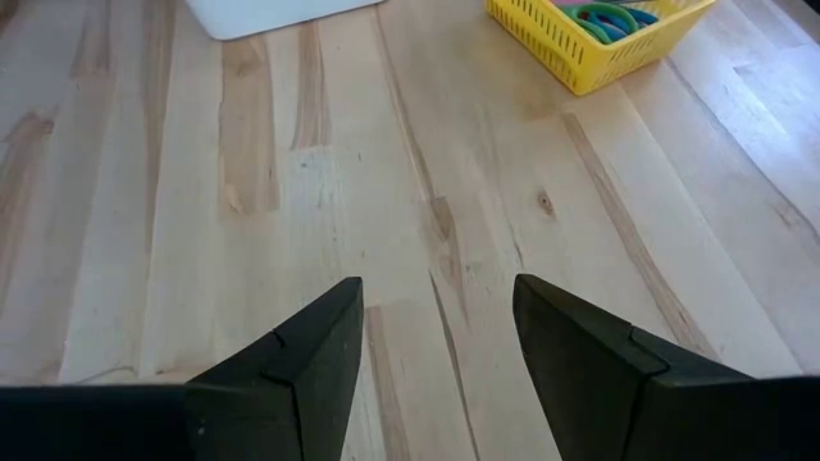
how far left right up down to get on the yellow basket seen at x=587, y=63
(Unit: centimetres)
right 11.4 centimeters, up 6.1 centimeters

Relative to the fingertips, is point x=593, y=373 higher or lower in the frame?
lower

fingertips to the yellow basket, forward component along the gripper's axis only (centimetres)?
21.4 centimeters

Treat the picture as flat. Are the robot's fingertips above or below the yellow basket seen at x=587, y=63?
below

